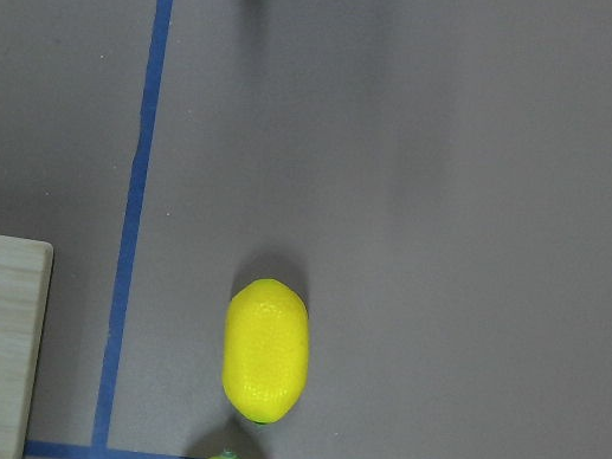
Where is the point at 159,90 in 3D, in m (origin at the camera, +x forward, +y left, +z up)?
(0.348, 0.095, 0.090)

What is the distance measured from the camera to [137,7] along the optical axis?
346 millimetres

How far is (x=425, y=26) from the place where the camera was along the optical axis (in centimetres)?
36.8

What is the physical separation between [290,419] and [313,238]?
11.9cm

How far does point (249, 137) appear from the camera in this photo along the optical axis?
1.164 ft

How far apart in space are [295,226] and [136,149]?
11.3cm

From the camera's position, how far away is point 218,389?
0.35 meters

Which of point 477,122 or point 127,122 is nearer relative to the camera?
point 127,122

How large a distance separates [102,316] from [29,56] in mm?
171

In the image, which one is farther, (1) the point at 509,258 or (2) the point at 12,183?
(1) the point at 509,258

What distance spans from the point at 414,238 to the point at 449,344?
75 millimetres

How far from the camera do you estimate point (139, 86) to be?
1.137 ft

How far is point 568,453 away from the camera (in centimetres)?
37.8

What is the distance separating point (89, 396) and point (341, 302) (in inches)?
6.77

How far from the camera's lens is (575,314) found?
0.38 m

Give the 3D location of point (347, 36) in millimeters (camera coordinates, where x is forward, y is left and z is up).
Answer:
(362, -27, 128)

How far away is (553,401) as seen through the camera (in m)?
0.38

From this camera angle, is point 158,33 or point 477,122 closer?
point 158,33

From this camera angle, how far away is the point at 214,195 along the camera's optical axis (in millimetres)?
353

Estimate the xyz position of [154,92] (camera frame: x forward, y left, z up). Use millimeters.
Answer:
(348, 98, 88)

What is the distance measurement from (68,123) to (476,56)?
0.27m
